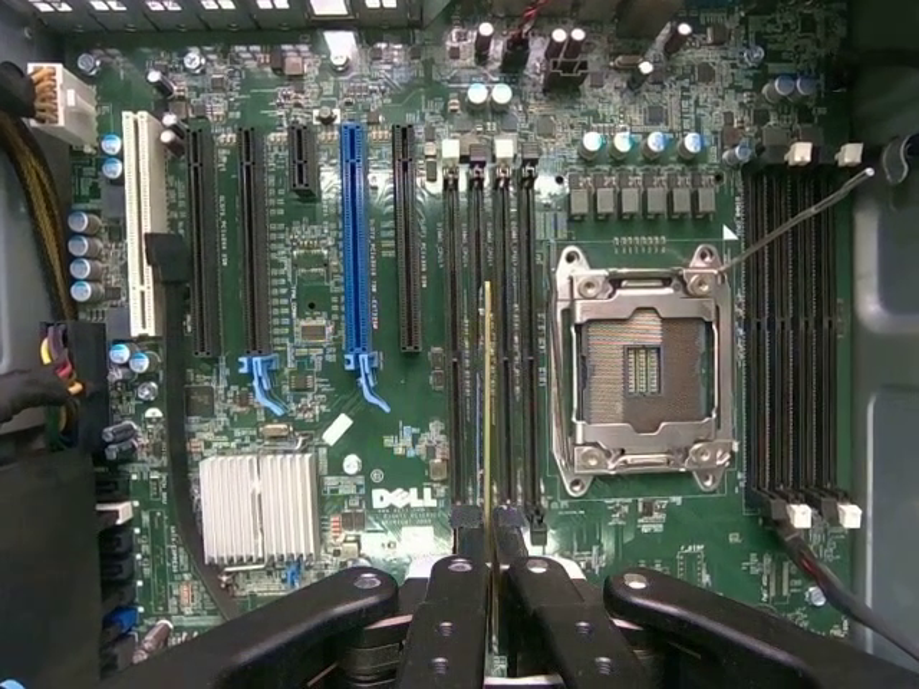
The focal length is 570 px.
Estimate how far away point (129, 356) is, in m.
0.23
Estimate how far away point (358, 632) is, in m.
0.09
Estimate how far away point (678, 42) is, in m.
0.23
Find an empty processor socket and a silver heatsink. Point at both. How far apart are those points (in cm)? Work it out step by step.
Empty processor socket: pixel (642, 359), depth ≈ 23.4 cm
Silver heatsink: pixel (257, 505), depth ≈ 22.7 cm
Offset across the image ≈ 16.8 cm
Depth offset = 23.4 - 22.7 = 0.7 cm
Straight-line distance = √(offset across the image² + depth offset²) = √(16.8² + 0.7²) = 16.8 cm
